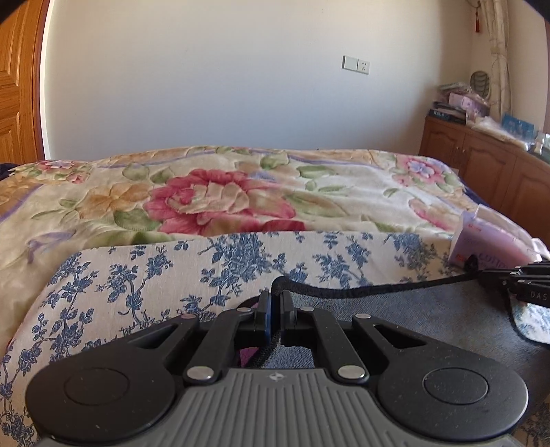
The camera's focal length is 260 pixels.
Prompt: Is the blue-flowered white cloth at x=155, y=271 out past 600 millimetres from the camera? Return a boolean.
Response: false

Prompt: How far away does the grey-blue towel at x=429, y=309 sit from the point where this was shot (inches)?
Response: 8 inches

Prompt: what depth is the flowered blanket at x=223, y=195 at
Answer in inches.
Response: 18 inches

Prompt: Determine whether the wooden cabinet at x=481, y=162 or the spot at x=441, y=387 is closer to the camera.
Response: the spot at x=441, y=387

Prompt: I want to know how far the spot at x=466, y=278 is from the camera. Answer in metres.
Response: 0.25 metres

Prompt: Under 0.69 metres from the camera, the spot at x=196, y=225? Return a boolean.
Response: true

